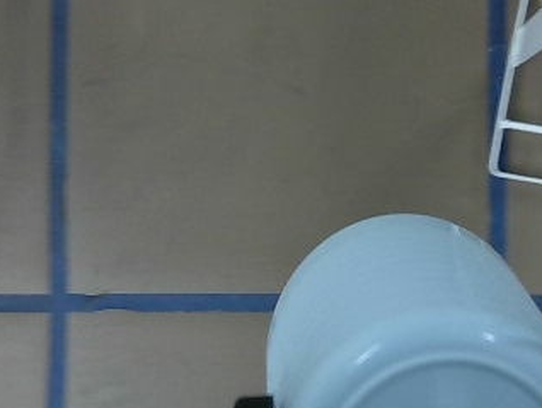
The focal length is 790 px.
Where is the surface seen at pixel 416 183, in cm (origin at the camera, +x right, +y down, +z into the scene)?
(7.8, -1.1, 41.9)

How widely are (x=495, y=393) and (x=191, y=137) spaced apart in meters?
0.32

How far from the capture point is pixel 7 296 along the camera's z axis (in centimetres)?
44.9

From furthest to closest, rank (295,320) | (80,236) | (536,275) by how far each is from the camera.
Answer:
(80,236) → (536,275) → (295,320)

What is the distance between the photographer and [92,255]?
0.44 meters

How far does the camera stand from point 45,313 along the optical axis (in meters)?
0.45

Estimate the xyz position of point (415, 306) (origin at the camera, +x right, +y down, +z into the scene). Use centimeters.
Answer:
(2.6, 1.8, 14.2)

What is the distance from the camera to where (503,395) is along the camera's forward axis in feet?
0.43

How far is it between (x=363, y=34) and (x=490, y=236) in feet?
0.42

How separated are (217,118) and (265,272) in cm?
8.6

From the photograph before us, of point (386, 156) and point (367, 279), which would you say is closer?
point (367, 279)

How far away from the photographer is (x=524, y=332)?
5.40 inches

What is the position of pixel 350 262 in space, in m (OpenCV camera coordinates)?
(0.017, 0.013, 0.173)

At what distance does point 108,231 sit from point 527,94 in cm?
23.6

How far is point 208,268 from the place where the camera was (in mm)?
435

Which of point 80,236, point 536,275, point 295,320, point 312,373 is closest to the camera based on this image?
point 312,373

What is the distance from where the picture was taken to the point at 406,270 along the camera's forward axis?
6.24 inches

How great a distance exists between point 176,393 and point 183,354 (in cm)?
2.0

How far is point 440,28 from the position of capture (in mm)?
412

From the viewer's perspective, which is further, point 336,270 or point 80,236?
point 80,236

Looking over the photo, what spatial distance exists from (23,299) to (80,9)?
0.517 feet

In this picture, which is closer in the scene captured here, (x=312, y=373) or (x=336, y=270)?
(x=312, y=373)

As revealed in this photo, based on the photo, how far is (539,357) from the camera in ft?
0.44
